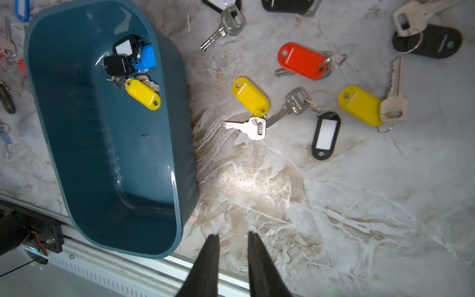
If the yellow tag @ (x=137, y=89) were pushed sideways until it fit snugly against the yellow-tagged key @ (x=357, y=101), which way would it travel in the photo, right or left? right
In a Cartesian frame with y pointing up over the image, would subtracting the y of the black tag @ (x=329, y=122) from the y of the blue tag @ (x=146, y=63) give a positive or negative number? positive
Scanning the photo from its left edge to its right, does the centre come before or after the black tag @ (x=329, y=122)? before
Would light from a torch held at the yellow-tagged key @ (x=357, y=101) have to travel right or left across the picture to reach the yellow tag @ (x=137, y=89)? left
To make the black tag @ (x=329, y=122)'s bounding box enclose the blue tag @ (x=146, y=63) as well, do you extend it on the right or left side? left
